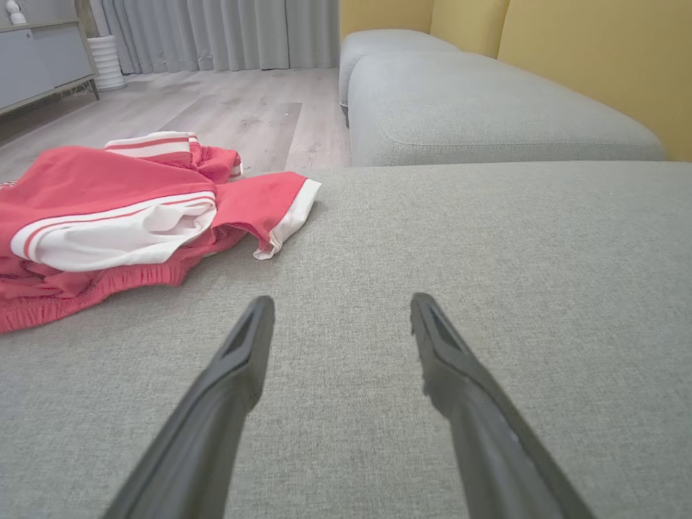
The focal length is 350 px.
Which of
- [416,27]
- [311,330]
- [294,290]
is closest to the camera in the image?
[311,330]

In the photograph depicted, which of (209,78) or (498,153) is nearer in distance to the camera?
(498,153)

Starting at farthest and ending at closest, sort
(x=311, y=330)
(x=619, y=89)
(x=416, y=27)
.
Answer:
(x=416, y=27) → (x=619, y=89) → (x=311, y=330)

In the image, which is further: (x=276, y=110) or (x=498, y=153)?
(x=276, y=110)

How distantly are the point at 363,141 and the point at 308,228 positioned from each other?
57.4cm

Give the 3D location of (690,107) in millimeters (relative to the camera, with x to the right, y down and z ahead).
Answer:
(650, -287, 651)

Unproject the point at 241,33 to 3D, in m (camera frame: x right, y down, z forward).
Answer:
(-0.966, -2.083, 3.265)

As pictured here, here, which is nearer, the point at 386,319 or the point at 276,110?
the point at 386,319

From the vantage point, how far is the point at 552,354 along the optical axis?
0.646 feet

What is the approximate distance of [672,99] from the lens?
68.8cm

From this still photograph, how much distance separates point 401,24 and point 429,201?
2.690 m

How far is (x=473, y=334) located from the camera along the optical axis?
8.21 inches

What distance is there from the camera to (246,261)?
0.271 meters

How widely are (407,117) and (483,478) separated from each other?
2.364ft

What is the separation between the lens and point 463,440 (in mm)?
71

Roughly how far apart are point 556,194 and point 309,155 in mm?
1303

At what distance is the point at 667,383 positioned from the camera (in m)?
0.182

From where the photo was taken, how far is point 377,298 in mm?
235

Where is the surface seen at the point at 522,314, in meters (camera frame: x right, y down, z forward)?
(0.110, 0.034, 0.220)

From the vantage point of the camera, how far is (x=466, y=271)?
0.253 meters

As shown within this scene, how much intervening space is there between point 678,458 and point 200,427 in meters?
0.214

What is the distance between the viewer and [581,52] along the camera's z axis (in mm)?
966

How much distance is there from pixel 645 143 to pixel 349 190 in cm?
64.6
